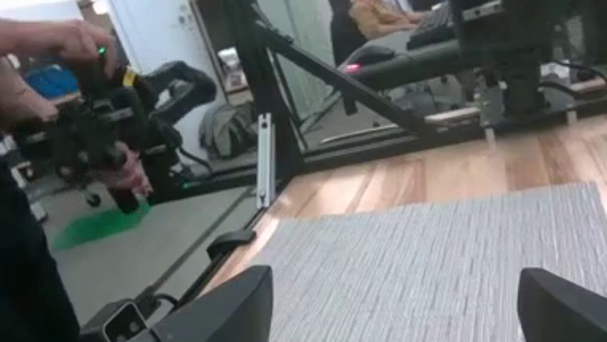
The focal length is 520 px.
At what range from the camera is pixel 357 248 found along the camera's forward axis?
522 millimetres

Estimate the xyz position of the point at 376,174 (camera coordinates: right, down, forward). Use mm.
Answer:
(101, 5, 706)

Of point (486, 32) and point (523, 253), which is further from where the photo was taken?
point (486, 32)

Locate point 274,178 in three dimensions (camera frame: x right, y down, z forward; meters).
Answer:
(-0.041, 0.013, 0.795)

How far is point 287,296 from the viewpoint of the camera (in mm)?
477

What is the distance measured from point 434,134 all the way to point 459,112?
6.9cm

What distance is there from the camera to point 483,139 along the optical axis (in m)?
0.703

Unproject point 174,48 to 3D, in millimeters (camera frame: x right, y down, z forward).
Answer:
(-920, -882, 3898)

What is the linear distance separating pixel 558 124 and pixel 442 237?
0.297 m

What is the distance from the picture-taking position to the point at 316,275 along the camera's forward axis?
49.5 centimetres

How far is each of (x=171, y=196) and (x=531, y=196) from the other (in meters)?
0.597

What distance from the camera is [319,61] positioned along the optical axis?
2.446 feet

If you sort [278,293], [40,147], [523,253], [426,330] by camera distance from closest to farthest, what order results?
[426,330] < [523,253] < [278,293] < [40,147]

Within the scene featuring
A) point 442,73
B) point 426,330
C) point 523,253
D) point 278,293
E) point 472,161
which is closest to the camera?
point 426,330

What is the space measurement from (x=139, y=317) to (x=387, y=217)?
0.888ft

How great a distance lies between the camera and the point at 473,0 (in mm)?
517

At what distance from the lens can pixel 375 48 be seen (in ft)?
4.229

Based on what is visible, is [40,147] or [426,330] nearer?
[426,330]

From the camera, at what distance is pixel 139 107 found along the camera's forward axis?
0.810 m

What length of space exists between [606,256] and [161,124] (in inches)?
27.53

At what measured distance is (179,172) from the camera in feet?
2.983

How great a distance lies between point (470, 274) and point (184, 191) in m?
0.586

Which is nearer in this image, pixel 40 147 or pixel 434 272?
pixel 434 272
